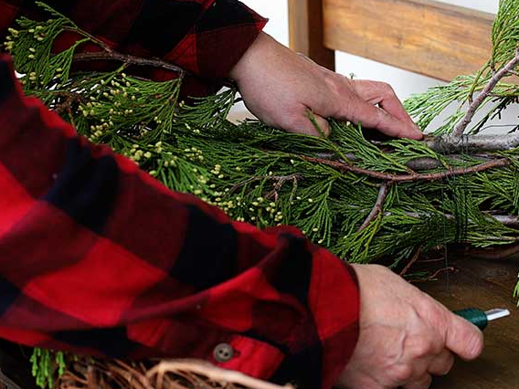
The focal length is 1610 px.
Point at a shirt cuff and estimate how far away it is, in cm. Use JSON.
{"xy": [305, 339], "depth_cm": 107.3}
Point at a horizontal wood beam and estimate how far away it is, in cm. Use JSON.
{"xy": [430, 36], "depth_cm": 185.9}
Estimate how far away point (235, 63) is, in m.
1.335
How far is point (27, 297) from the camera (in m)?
1.013
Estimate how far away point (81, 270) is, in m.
1.015
